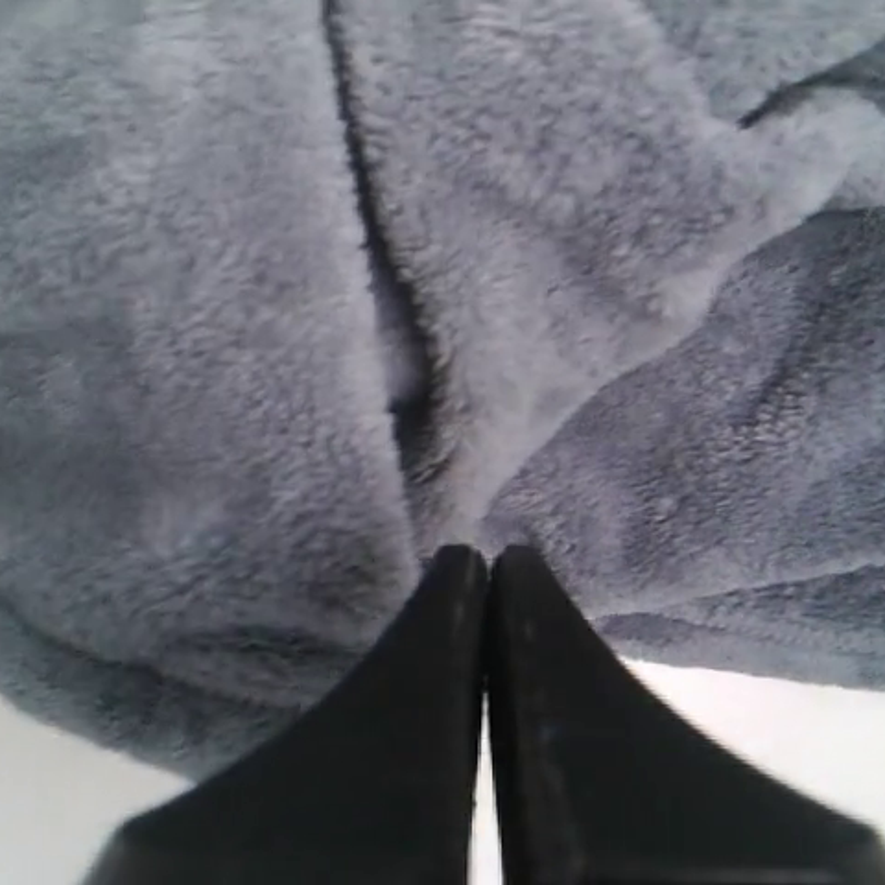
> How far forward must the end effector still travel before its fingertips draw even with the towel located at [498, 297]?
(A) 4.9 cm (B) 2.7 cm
(A) 4.9 cm
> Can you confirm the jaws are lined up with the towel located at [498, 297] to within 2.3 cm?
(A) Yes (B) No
(B) No
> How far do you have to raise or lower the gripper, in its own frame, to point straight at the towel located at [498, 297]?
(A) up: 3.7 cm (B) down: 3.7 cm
(A) up: 3.7 cm
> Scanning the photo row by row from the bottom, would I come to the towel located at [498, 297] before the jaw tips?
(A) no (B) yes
(A) no
